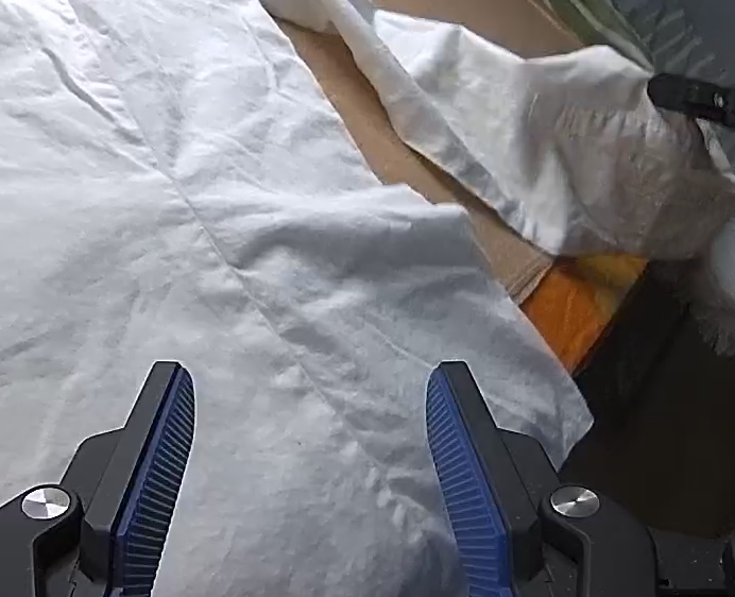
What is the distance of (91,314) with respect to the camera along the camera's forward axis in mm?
163

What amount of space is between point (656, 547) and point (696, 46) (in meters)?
1.163

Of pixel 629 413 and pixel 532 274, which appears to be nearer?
pixel 532 274

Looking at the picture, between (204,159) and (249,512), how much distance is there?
0.117m

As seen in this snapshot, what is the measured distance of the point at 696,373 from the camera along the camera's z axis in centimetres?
105.9

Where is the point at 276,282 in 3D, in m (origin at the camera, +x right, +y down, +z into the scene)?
(-0.028, -0.005, 0.199)

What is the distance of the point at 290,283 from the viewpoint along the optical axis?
0.662ft

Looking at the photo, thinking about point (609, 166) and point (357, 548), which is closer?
point (357, 548)

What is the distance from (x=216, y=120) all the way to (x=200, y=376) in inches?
3.93

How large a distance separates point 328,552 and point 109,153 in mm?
135

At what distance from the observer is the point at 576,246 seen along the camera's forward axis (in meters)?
0.319

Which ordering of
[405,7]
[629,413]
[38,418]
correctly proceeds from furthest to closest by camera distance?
[629,413]
[405,7]
[38,418]

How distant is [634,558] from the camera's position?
74mm

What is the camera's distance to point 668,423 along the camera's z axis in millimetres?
936

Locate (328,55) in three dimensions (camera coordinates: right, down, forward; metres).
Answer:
(-0.018, -0.118, 0.307)

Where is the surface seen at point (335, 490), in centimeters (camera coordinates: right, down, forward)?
(-0.8, 5.2, 17.2)

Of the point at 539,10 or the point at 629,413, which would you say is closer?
the point at 539,10

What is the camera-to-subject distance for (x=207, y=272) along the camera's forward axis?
7.46 inches

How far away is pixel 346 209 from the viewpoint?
0.728 ft

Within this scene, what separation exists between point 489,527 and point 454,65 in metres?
0.271

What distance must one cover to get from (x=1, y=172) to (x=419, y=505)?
153 millimetres

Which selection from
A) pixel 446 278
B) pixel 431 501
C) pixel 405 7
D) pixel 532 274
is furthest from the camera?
pixel 405 7

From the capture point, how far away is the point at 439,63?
0.308m
